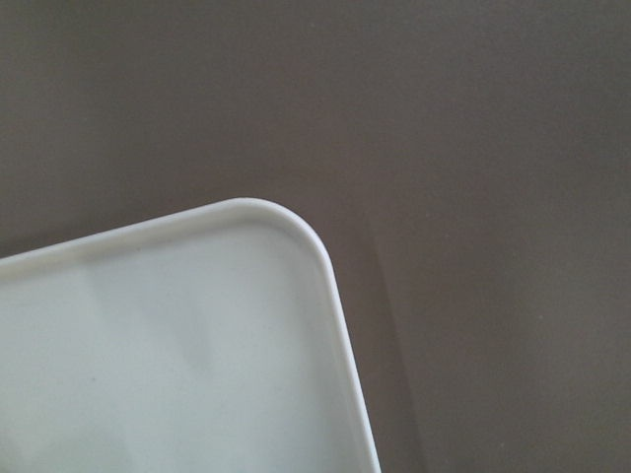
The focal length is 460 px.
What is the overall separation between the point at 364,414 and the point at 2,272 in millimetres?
172

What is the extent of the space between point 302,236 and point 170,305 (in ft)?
0.220

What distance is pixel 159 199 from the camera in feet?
0.639

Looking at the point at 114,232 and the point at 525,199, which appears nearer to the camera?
the point at 525,199

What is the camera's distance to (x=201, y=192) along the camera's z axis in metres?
0.191

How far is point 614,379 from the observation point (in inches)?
6.68

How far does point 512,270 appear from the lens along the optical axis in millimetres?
172

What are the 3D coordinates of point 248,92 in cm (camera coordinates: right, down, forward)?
(-2.7, -5.7, 18.3)

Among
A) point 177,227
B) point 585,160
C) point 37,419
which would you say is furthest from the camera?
point 37,419

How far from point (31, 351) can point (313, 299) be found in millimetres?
136

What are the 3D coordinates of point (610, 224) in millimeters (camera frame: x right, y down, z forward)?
(106, -4, 164)

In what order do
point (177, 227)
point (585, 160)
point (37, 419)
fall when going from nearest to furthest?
point (585, 160) → point (177, 227) → point (37, 419)

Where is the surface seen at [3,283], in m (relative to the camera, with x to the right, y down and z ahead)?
(-0.143, 0.022, 0.207)

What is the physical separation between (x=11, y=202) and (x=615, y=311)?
0.846ft

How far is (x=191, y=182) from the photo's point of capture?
0.627 ft

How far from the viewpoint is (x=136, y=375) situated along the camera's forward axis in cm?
20.1

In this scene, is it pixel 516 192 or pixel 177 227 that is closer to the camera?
pixel 516 192

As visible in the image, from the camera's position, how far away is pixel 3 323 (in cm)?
21.1

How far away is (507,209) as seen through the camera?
0.557ft

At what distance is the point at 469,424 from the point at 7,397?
0.210 metres

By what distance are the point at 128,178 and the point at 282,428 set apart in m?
0.125

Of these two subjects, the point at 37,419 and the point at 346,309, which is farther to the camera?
the point at 37,419

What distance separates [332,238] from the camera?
7.20 inches
